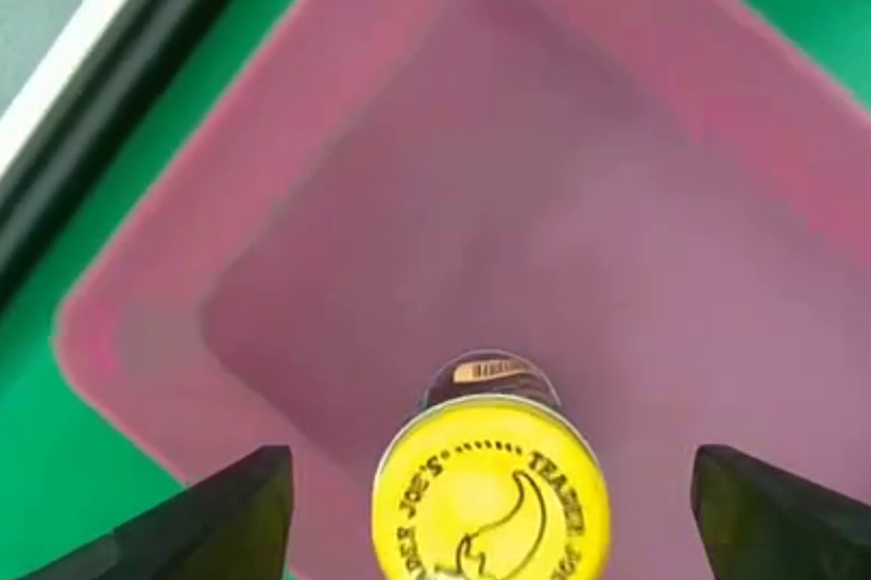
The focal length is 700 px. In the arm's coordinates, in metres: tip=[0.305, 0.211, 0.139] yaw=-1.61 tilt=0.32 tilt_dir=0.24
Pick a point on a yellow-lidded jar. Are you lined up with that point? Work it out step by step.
Yellow-lidded jar: pixel (490, 520)
Where the gripper would land: (498, 441)
Error right in the picture ≈ -0.001 m
Error up in the picture ≈ -0.016 m
Picture right, in the arm's axes = (cos(yaw), sin(yaw)) = (cos(-1.61), sin(-1.61)) = (-0.039, -0.999)
Picture up, in the arm's axes = (-sin(yaw), cos(yaw)) = (0.999, -0.039)
Move = error right × picture right + error up × picture up = -0.001 × (-0.039, -0.999) + (-0.016) × (0.999, -0.039) = (-0.016, 0.002) m
Target = tip + move = (0.305, 0.211) + (-0.016, 0.002) = (0.289, 0.213) m
Distance to move = √((-0.016)² + 0.002²) = 0.016 m
Lined up (within 0.02 m)? 0.016 < 0.02, so yes
